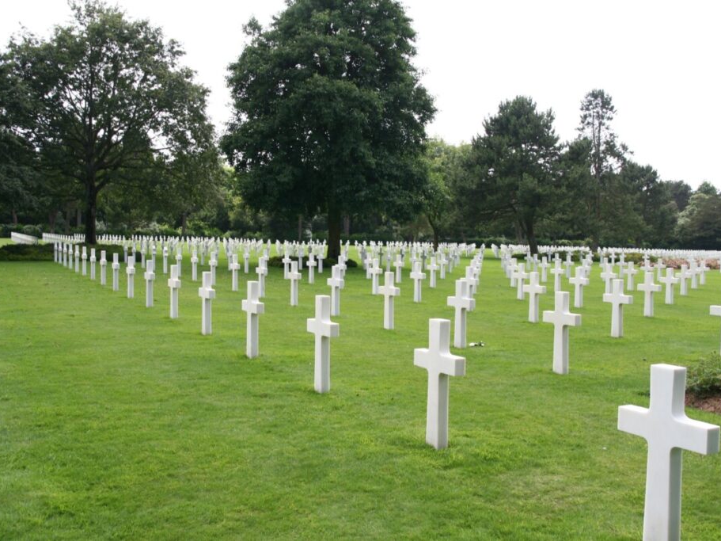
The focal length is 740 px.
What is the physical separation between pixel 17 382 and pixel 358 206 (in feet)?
64.7

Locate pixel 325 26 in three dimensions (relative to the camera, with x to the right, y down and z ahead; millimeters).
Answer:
(-1291, -9043, 27424)

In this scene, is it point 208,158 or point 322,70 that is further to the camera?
point 208,158

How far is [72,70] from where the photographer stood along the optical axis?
32083 millimetres

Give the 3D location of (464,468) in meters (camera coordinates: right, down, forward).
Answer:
(0.69, 1.31, 4.90)

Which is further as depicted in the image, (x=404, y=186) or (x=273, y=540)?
(x=404, y=186)

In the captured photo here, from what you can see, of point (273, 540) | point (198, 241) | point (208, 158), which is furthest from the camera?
point (198, 241)

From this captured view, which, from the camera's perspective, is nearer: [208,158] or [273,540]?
[273,540]

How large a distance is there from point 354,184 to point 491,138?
57.9 feet

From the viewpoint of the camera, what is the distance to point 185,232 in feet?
213

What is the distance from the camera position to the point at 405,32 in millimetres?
28638

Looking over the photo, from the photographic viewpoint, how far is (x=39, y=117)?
3243 centimetres

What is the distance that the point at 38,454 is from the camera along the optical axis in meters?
5.11

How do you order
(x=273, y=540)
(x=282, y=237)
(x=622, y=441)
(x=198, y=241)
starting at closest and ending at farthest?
(x=273, y=540)
(x=622, y=441)
(x=198, y=241)
(x=282, y=237)

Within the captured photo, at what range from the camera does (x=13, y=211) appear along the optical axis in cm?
3118

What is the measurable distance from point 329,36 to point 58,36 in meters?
13.4

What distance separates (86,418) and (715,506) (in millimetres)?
4637

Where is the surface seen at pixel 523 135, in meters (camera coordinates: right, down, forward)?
(9.08, -7.49, 41.14)

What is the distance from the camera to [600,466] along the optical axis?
4931 millimetres

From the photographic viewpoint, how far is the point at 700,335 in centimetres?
1160

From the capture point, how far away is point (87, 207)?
34771mm

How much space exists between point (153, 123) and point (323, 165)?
11.2m

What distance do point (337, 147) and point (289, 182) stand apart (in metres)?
2.12
